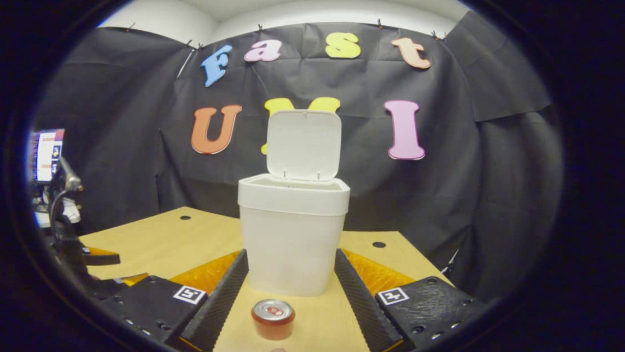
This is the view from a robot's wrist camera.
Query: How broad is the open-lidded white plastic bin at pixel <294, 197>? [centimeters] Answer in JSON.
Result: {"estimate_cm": 18.8}
